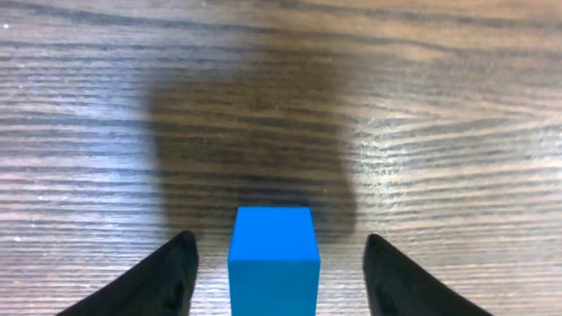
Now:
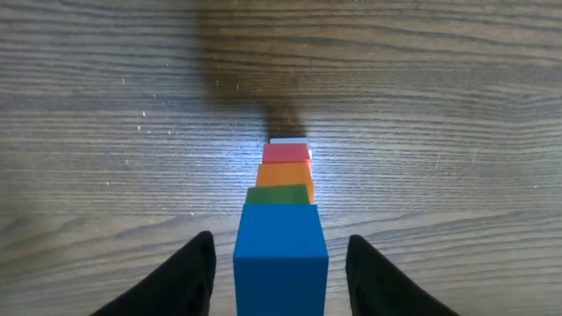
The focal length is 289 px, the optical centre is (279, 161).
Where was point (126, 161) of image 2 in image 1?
out of view
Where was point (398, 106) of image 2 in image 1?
[118, 143]
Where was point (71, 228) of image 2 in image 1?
out of view
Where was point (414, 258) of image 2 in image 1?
out of view
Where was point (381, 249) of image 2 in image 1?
out of view
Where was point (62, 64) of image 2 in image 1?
out of view
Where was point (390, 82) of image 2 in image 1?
[81, 92]
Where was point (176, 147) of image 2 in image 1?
out of view
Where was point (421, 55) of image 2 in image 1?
[134, 32]
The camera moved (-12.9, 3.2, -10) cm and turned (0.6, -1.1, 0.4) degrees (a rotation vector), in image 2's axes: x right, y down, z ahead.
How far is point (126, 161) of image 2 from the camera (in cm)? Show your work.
Same point in image 1: out of view, so can't triangulate
Depth ≈ 20.3 cm
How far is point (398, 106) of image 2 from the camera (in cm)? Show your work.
Same point in image 1: (118, 143)
Lens distortion: small
Without the rotation = (118, 143) rotated by (-0.6, 1.1, -0.4) degrees = (125, 147)
Parallax in x = 125 − 398 = -273 px
Pixels from centre = 125 − 279 = -154 px
Depth = (focal length × move right − pixels from centre × move ahead) ÷ parallax = (289 × (-12.9) − (-154) × (-10)) ÷ (-273) = (-3728.1 − 1540) ÷ (-273) = -5268.1 ÷ (-273) = 19.3 cm
